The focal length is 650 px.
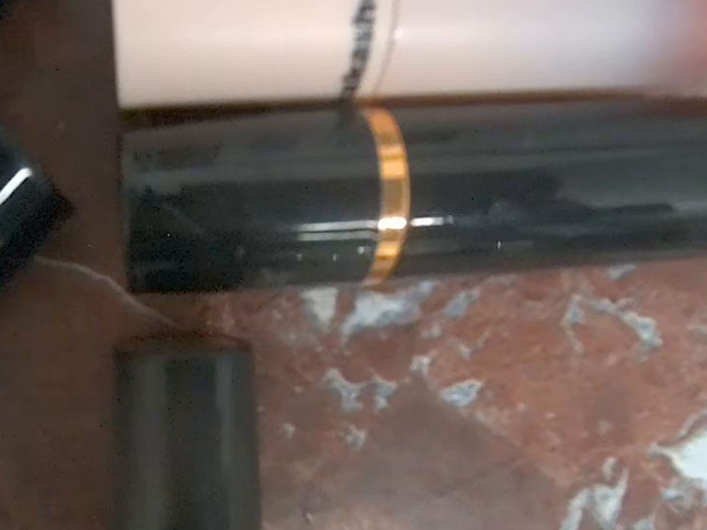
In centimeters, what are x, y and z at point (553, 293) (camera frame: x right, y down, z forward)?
(2.8, 0.5, 10.8)

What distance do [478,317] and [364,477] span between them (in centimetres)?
2.8

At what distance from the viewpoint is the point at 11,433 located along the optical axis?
0.080 meters

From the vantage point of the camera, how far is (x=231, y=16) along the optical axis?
73 mm

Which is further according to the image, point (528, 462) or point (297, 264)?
point (528, 462)

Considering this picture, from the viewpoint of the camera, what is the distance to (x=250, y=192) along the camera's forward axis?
0.075 m

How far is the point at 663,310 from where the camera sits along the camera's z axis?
0.377 ft

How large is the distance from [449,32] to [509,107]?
12 millimetres

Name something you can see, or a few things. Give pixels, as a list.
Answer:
- black gold-banded lipstick [181,481]

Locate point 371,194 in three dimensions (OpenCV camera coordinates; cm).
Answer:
(0.1, -0.7, 7.9)

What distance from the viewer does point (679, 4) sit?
0.308 feet

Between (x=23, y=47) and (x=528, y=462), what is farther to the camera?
(x=528, y=462)

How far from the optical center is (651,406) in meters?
0.115

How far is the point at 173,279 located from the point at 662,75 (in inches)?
2.57

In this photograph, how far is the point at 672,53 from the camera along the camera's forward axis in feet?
0.313

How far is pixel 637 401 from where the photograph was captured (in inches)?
4.48

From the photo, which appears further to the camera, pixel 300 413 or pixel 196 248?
pixel 300 413
